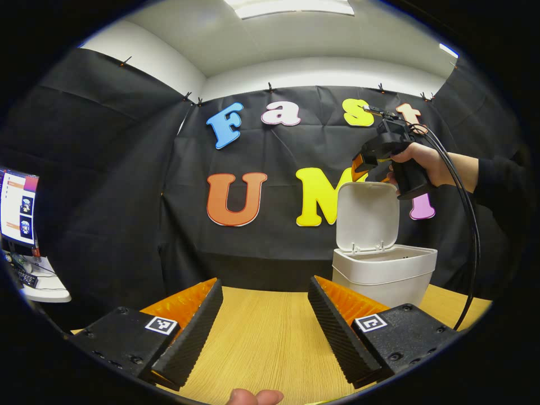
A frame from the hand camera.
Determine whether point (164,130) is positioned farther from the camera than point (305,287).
Yep
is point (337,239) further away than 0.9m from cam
Nope
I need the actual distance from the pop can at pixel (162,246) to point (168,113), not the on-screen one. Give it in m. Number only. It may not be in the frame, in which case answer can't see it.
can't see it
